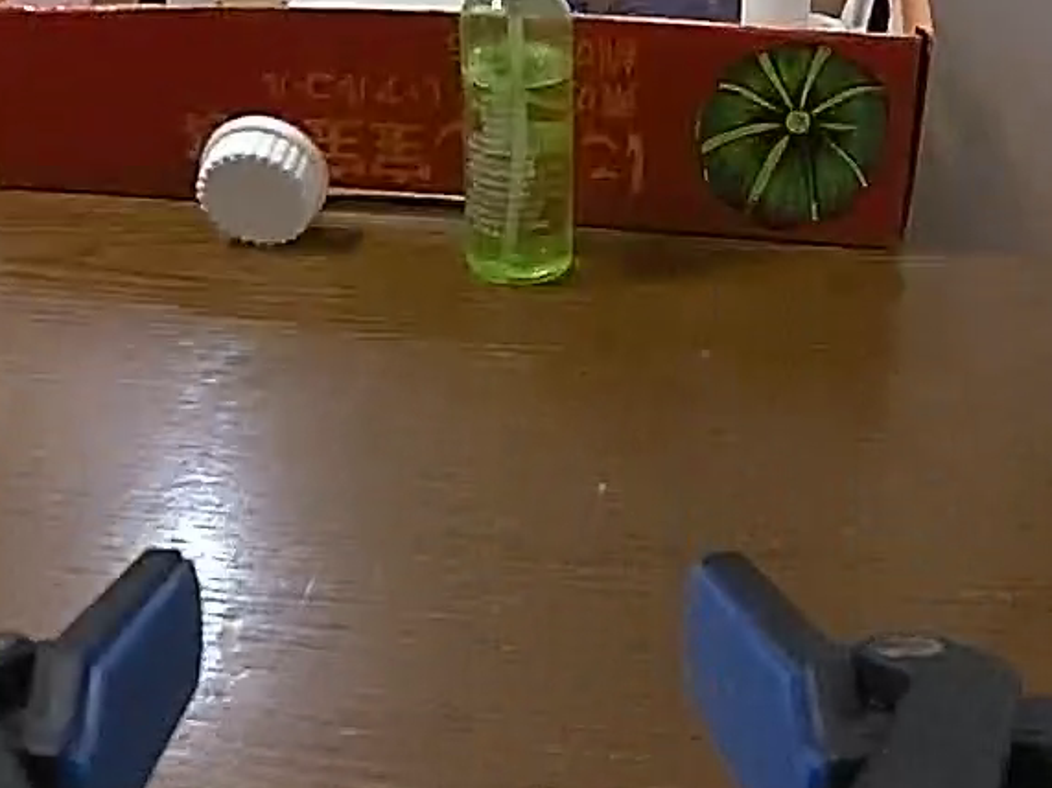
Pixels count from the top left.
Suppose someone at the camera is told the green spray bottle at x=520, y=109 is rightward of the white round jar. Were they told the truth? yes
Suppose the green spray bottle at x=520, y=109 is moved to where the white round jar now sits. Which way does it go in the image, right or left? left
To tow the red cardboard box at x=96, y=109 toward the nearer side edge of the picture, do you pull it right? no
